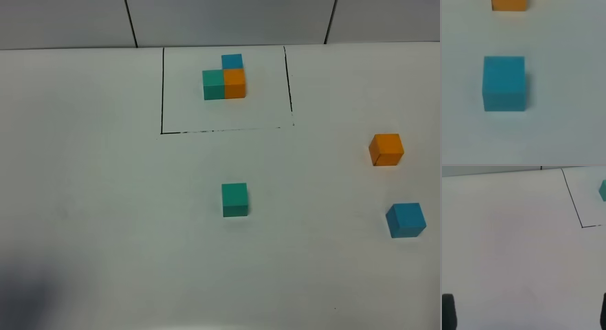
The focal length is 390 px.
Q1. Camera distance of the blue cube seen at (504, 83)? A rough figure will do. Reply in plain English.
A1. The depth is 0.38 m.

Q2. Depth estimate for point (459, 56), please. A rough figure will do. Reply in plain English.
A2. Estimated at 0.44 m.

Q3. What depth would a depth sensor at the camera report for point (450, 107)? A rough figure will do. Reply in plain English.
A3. It's 0.41 m away.

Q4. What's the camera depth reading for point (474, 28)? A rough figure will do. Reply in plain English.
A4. I'd estimate 0.47 m.

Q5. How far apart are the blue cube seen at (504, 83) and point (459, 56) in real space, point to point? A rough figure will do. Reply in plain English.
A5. The distance is about 0.09 m.

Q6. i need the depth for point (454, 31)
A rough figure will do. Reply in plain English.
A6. It's 0.46 m away.

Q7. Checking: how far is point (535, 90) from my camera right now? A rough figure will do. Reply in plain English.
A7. Depth: 0.42 m.

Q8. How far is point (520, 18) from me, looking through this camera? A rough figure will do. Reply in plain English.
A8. It's 0.48 m away.

